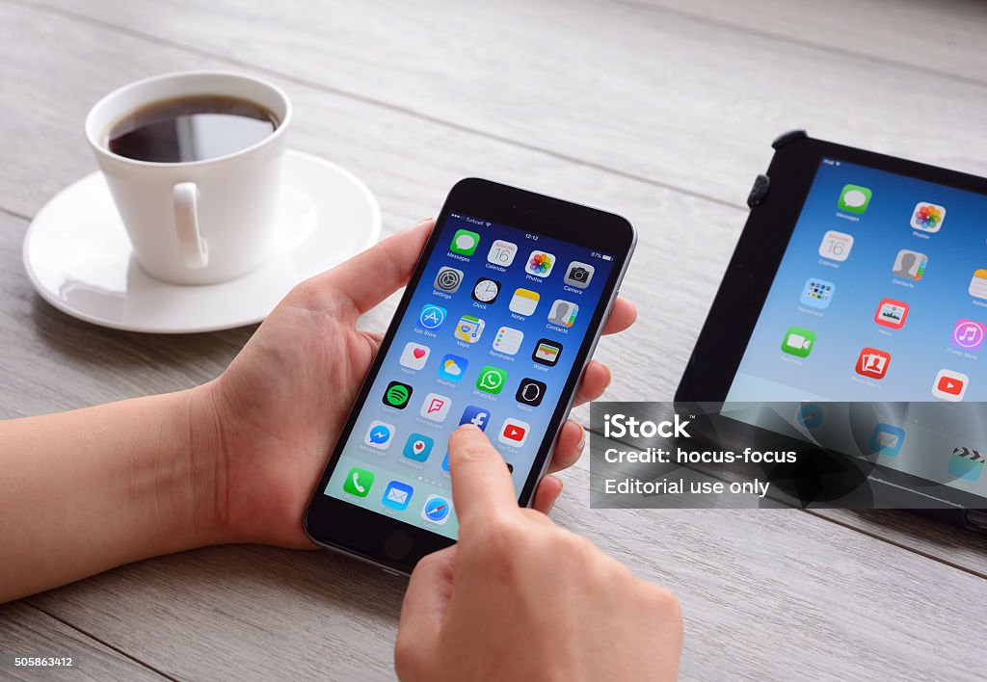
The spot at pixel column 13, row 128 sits 69 cm from the camera.
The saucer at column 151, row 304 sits 57 cm from the camera.
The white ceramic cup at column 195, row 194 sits 54 cm from the camera.
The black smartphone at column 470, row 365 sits 50 cm from the camera.
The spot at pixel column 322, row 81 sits 73 cm from the camera.
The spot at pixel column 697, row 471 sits 52 cm from the camera.
